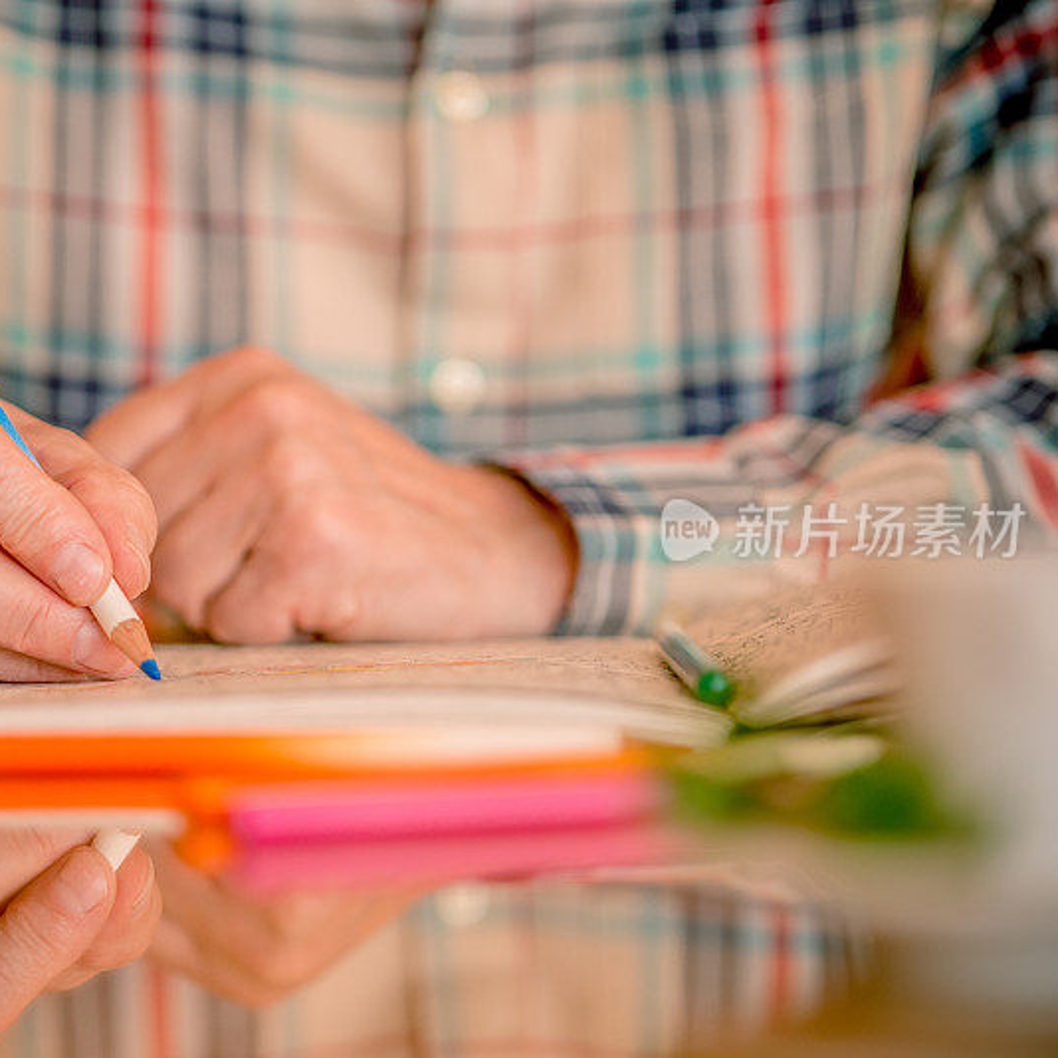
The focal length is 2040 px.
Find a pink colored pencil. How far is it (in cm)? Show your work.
Pixel: (436, 807)
Opposite edges: (230, 815), (658, 795)
Size in the image = √((658 - 230)² + (815 - 795)²) = 428 px
Actual size ≈ 8.5 cm
Depth = focal length × actual size / size in the image = 2040 × 8.5 / 428 = 40.5 cm
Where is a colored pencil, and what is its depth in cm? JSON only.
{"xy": [222, 751], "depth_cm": 42.6}
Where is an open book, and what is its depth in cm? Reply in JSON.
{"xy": [355, 688], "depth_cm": 46.5}
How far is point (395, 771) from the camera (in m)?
0.420
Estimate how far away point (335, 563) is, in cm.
62.4
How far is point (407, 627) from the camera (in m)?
0.641
